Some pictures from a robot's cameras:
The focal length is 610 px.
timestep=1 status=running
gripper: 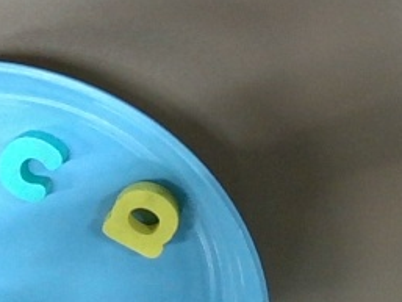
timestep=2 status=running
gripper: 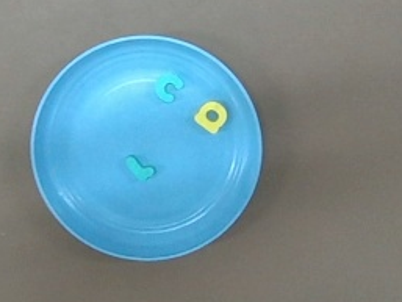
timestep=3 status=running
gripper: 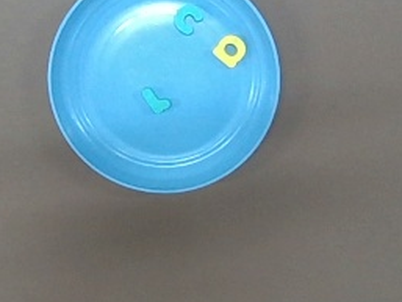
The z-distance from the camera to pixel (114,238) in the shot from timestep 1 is 22.3 cm.
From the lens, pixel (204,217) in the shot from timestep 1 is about 21.9 cm away.
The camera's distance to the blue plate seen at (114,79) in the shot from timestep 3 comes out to 52.7 cm.
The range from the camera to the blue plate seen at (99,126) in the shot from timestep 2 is 52.9 cm.
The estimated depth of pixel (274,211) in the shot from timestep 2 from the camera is 56.6 cm.
